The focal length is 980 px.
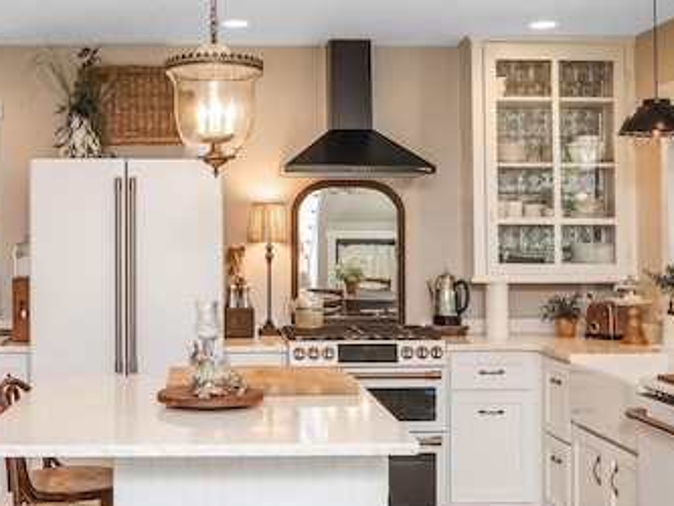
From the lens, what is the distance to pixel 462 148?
564 centimetres

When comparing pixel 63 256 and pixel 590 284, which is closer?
pixel 63 256

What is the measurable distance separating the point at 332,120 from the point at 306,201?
487 mm

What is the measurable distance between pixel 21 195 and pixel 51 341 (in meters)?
1.05

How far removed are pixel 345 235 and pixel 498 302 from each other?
3.00 feet

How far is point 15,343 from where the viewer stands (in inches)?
190

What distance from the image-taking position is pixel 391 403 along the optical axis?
490 centimetres

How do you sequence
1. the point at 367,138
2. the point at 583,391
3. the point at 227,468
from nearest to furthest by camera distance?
the point at 227,468 → the point at 583,391 → the point at 367,138

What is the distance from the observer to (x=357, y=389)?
331 centimetres

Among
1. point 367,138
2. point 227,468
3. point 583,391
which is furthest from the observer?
point 367,138

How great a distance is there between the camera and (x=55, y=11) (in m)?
4.54

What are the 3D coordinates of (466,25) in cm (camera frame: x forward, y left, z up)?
(510, -66, 117)

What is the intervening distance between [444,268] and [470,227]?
347 mm

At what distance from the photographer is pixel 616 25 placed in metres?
5.20

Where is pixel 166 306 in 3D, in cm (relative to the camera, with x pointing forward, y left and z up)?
(478, 84, -26)

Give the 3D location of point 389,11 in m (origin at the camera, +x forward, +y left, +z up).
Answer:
(4.75, -0.25, 1.17)

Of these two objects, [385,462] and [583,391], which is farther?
[583,391]

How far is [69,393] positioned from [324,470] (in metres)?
0.94

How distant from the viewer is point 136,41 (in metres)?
5.29

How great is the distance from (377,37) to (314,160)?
0.81 metres

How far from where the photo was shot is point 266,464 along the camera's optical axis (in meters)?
2.76

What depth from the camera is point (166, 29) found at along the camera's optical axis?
16.5 feet
